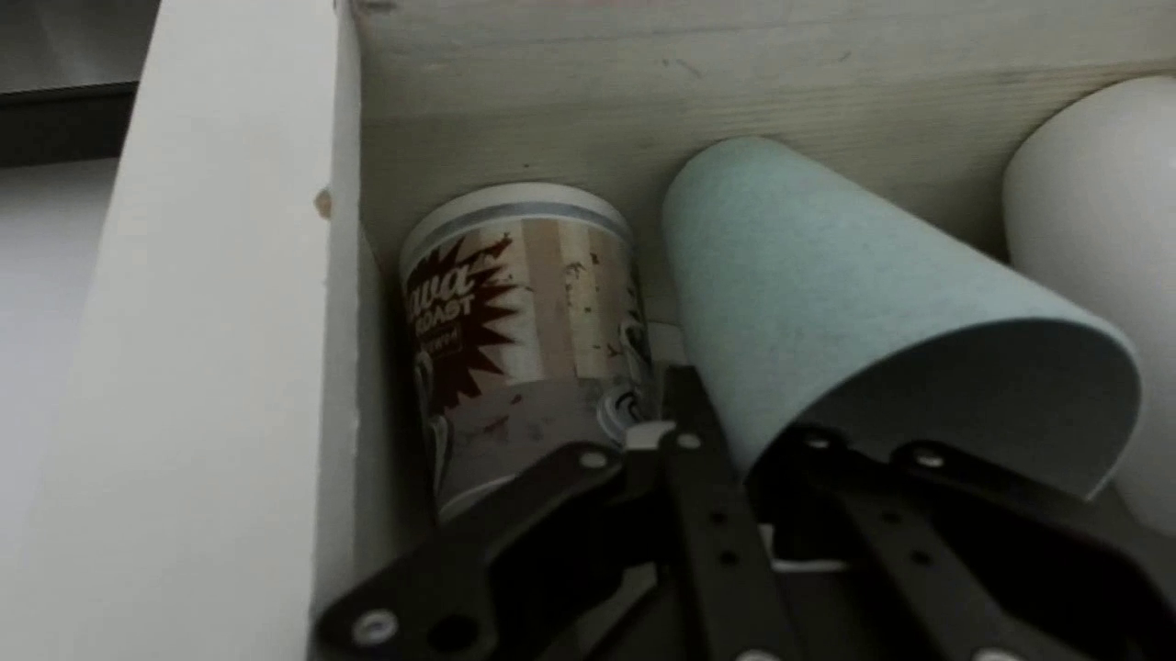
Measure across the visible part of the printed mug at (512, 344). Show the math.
Real size ≈ 7.8 cm
Edges: (412, 362), (643, 323)
Size in the image = sqrt((643 - 412)^2 + (362 - 323)^2) = 234 px
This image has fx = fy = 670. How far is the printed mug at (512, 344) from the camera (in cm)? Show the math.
Depth = focal length * real size / size in the image = 670 * 7.8 / 234 = 22.3 cm
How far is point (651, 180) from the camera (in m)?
0.241
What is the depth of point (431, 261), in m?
0.225
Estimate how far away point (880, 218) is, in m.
0.153
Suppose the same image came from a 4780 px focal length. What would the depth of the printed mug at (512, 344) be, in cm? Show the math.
Depth = focal length * real size / size in the image = 4780 * 7.8 / 234 = 159.3 cm
